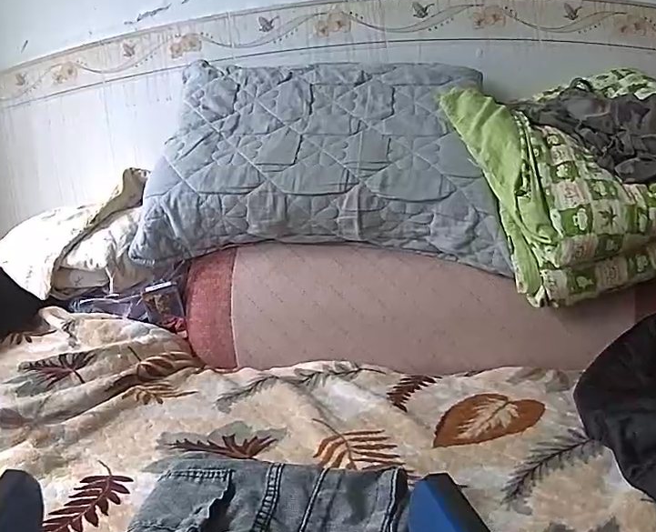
Query: For the grey pillow @ (x=321, y=156) and the surface at (x=42, y=78), whose distance to the camera is larger?
Result: The surface at (x=42, y=78).
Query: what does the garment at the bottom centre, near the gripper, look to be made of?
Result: denim
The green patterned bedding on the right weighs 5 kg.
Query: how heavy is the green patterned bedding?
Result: 5 kg
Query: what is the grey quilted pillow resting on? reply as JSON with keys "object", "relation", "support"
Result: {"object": "grey quilted pillow", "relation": "on", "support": "pink bolster-like cushion"}
Query: So how far is the grey pillow @ (x=321, y=156) from the surface at (x=355, y=188)?
Result: 3.2 inches.
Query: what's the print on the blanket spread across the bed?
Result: leaves
